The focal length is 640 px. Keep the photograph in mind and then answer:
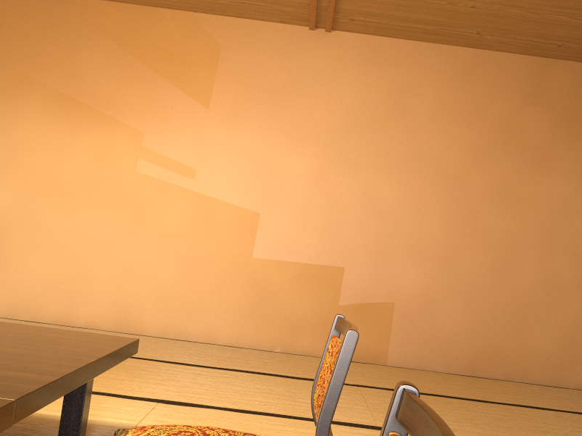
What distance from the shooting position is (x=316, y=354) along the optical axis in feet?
15.8

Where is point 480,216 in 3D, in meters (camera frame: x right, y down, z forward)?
(1.45, -0.01, 4.87)

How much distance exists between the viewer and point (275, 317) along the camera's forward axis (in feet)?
15.9

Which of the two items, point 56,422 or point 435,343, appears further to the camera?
point 435,343

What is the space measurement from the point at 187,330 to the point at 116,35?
2328mm

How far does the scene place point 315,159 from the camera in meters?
4.91

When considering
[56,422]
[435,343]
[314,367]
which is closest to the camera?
[56,422]

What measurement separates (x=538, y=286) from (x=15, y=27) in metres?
4.46

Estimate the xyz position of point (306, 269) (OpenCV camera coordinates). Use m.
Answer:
(0.12, 0.39, 4.86)

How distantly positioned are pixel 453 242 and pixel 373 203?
2.22 ft

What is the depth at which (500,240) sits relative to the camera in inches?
191

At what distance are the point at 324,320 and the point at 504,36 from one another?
2.47 metres

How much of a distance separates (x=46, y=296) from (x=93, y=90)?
1.60m

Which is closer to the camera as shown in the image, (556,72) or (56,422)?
(56,422)

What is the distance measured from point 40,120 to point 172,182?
1108mm

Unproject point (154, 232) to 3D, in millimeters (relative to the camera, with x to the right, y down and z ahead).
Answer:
(-1034, 107, 4887)

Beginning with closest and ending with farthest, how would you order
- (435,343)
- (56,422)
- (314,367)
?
(56,422) < (314,367) < (435,343)

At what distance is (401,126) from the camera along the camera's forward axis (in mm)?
4921

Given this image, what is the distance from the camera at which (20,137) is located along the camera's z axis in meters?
4.94

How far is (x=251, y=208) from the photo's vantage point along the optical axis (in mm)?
4892

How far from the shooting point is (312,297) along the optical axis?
15.9 feet

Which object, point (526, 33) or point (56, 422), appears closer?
point (56, 422)

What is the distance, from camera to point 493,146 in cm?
490
